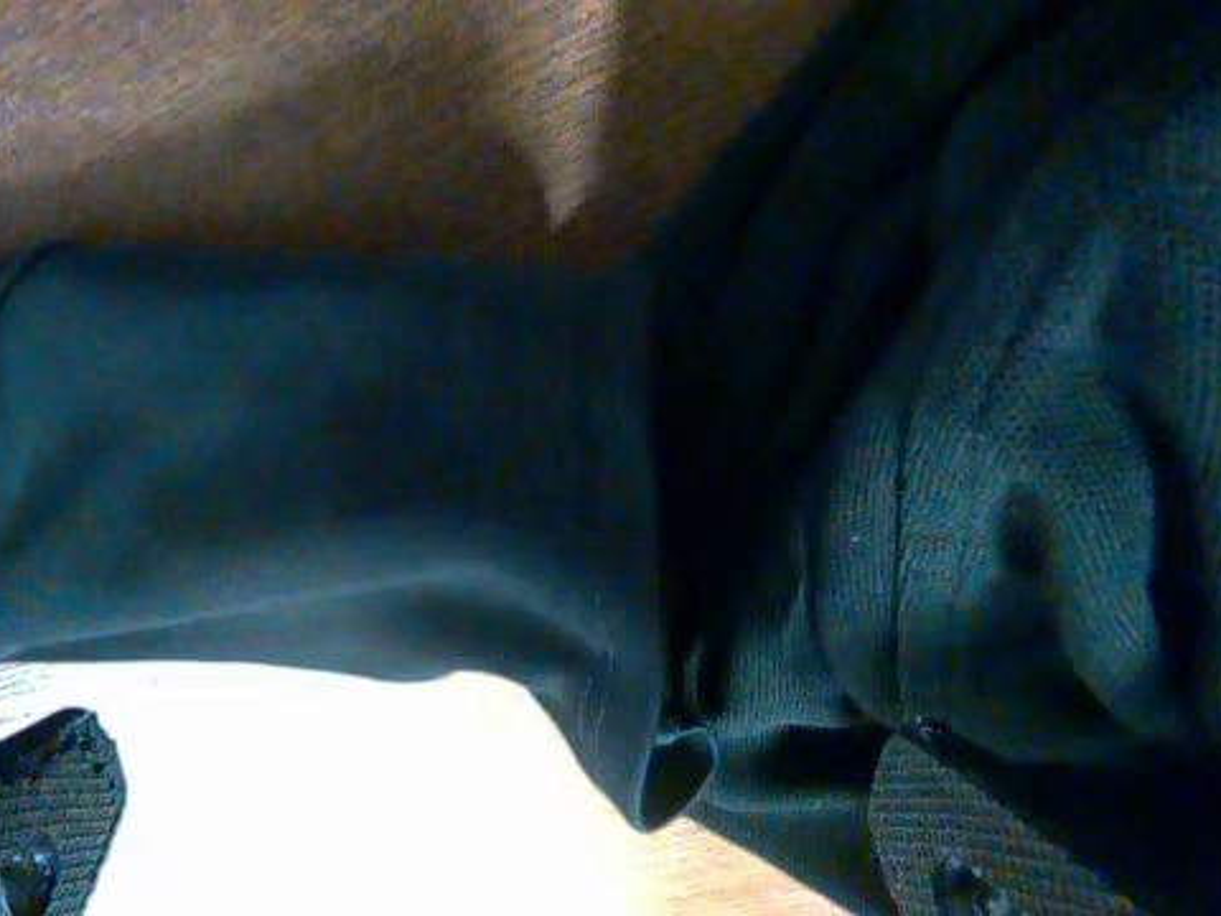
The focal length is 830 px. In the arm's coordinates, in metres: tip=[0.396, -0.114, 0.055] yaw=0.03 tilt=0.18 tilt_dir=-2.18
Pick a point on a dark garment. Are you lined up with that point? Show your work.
Dark garment: pixel (840, 482)
Spot straight below the gripper: (523, 550)
Offset right in the image ≈ 0.038 m
Offset up in the image ≈ 0.027 m
Image right, in the arm's axes = (cos(yaw), sin(yaw)) = (cos(0.03), sin(0.03)) = (1.000, 0.030)
Image up, in the arm's axes = (-sin(yaw), cos(yaw)) = (-0.030, 1.000)
Move = offset right × image right + offset up × image up = 0.038 × (1.000, 0.030) + 0.027 × (-0.030, 1.000) = (0.037, 0.028) m
Target = tip + move = (0.396, -0.114) + (0.037, 0.028) = (0.433, -0.086) m
Length of the move = √(0.037² + 0.028²) = 0.046 m
Lined up (within 0.02 m)? 0.046 ≥ 0.02, so no
